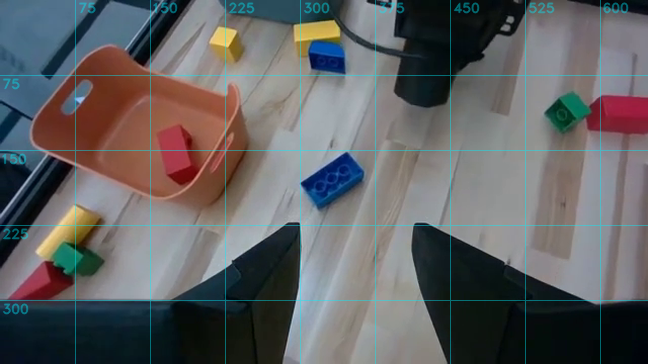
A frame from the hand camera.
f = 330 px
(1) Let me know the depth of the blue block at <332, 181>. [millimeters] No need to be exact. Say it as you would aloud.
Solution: three hundred seventy millimetres
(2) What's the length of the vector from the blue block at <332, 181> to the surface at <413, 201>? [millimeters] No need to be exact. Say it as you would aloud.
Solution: ninety-four millimetres
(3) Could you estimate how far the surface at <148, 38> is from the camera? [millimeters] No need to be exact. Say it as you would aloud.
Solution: four hundred sixty-two millimetres
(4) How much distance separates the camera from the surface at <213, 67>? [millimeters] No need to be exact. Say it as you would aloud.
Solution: four hundred fifty-eight millimetres
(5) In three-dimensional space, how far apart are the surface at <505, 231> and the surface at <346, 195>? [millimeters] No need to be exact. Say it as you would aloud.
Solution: one hundred seventy-five millimetres
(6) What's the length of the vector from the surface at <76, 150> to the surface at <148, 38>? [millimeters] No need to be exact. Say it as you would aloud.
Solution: one hundred eighty-nine millimetres
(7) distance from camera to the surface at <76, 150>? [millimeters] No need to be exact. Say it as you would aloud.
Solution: three hundred eighty-three millimetres
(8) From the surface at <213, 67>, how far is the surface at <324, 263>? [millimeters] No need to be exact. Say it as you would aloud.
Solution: three hundred fourteen millimetres
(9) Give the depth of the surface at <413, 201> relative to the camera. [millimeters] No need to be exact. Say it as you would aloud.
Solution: three hundred sixty-eight millimetres
